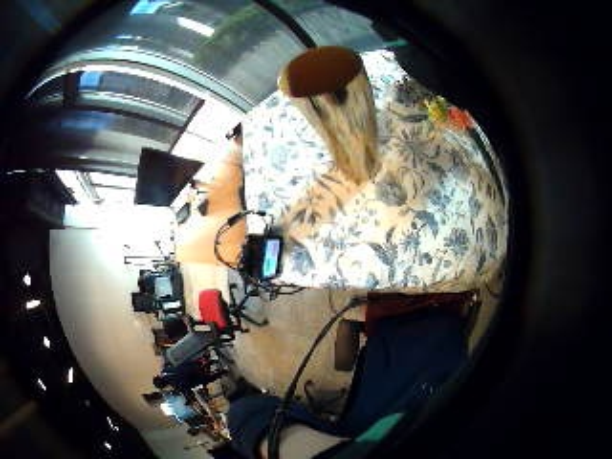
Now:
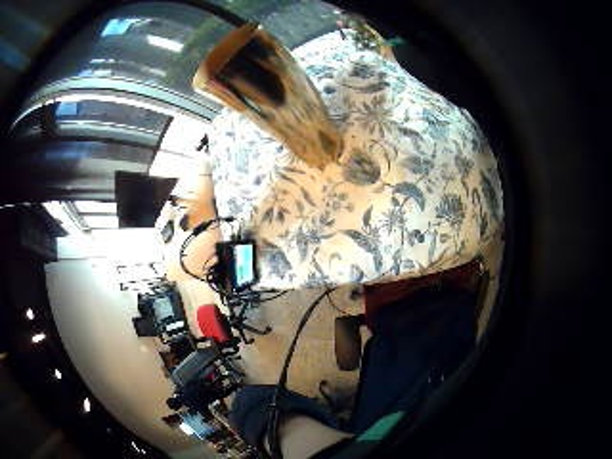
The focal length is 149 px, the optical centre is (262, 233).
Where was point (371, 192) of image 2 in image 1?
[397, 213]
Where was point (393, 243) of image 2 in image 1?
[406, 260]
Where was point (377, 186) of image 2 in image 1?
[403, 209]
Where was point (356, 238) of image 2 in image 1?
[377, 250]
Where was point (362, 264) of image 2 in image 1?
[378, 274]
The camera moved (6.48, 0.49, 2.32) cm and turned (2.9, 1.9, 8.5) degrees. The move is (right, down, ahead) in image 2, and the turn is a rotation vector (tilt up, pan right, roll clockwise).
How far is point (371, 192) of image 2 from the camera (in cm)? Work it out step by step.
Same point in image 1: (397, 213)
Lens distortion: too large to triangulate
Estimated depth ≈ 22.4 cm
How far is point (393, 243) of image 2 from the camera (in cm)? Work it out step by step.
Same point in image 1: (406, 260)
Lens distortion: too large to triangulate
Estimated depth ≈ 20.3 cm
